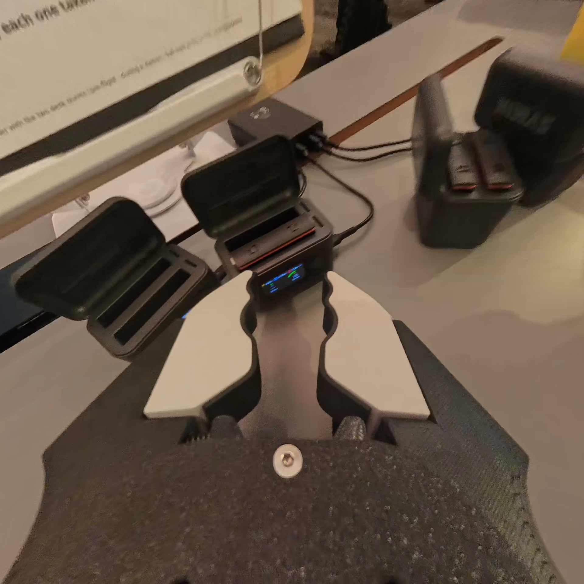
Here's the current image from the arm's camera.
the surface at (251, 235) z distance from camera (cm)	17.6
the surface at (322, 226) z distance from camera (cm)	16.2
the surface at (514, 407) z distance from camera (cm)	13.9
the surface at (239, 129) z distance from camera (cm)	29.0
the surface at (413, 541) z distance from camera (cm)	4.0
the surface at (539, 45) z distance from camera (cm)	32.4
